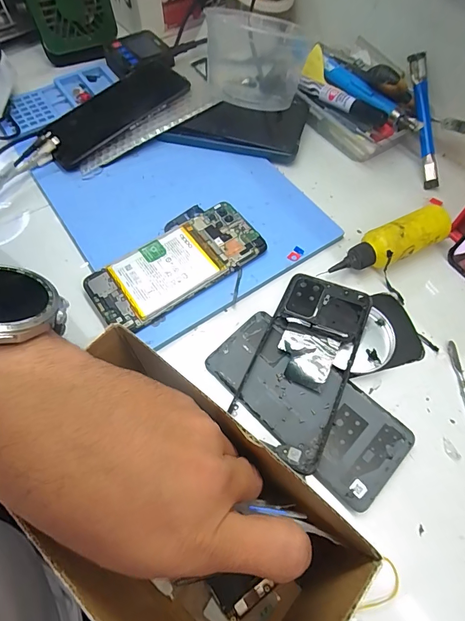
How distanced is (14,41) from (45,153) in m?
0.28

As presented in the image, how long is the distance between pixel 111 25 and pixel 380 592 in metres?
0.65

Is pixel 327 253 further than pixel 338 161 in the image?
No

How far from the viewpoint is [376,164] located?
428 mm

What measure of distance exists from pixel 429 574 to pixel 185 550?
0.19 m

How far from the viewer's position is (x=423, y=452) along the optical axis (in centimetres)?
27.0

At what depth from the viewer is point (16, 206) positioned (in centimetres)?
37.3

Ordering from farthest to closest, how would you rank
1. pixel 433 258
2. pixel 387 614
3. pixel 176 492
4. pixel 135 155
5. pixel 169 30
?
1. pixel 169 30
2. pixel 135 155
3. pixel 433 258
4. pixel 387 614
5. pixel 176 492

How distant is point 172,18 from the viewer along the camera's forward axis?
0.53 m

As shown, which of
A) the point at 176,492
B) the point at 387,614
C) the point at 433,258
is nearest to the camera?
the point at 176,492

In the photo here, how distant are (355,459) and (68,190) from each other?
0.37 meters

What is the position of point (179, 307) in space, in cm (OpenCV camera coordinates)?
(-4.5, -0.3, 31.2)

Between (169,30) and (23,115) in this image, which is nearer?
(23,115)

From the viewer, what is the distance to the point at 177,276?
12.59 inches

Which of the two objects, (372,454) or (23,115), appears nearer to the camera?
(372,454)

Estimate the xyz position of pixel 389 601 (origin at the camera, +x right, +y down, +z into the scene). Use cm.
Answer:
(9.8, 18.1, 22.5)

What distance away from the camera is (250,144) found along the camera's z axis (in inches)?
16.19

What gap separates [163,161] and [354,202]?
210 mm

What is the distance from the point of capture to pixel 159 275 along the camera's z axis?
1.044ft

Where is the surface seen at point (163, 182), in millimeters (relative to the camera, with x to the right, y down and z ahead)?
(-72, -132, 381)

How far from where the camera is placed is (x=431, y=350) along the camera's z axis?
12.20 inches

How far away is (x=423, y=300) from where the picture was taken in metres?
0.33

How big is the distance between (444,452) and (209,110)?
397mm
